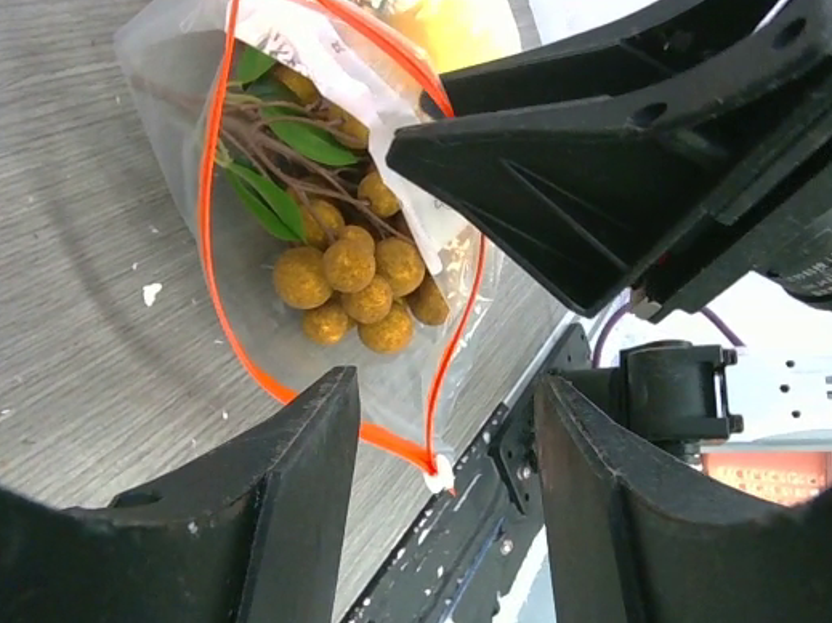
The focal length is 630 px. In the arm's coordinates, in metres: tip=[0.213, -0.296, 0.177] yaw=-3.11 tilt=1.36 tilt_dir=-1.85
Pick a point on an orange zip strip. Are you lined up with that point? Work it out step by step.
Orange zip strip: pixel (387, 40)
Spot straight below the gripper: (102, 430)
Error right in the image ≈ -0.008 m, after correcting for the viewing angle (in raw pixels, the point is right of the landing spot)
Error up in the image ≈ 0.103 m
Image right, in the arm's axes = (cos(yaw), sin(yaw)) = (cos(-3.11), sin(-3.11)) = (-1.000, -0.032)
Image up, in the arm's axes = (-sin(yaw), cos(yaw)) = (0.032, -1.000)
Move = error right × image right + error up × image up = -0.008 × (-1.000, -0.032) + 0.103 × (0.032, -1.000) = (0.011, -0.103) m
Target = tip + move = (0.213, -0.296) + (0.011, -0.103) = (0.224, -0.399) m
Length of the move = √(0.011² + (-0.103)²) = 0.104 m
Lined up (within 0.02 m)? 0.104 ≥ 0.02, so no
